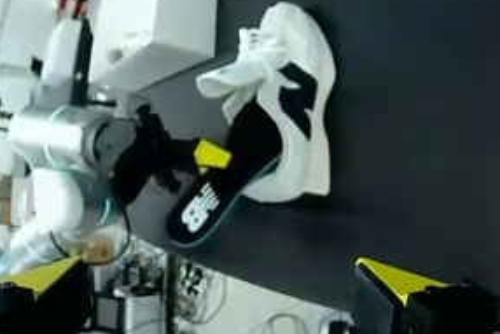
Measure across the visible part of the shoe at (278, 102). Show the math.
True span ~ 24.5 cm
Edge pixels: (247, 30), (318, 193)
Apparent span = sqrt((318 - 247)**2 + (193 - 30)**2) = 178 px
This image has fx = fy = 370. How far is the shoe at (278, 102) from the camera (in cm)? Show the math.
Depth = focal length * true span / apparent span = 370 * 24.5 / 178 = 50.9 cm
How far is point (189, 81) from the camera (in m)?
0.790
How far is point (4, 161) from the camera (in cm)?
404.6
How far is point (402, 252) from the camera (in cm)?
37.3
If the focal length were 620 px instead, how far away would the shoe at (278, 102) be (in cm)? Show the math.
Depth = focal length * true span / apparent span = 620 * 24.5 / 178 = 85.3 cm
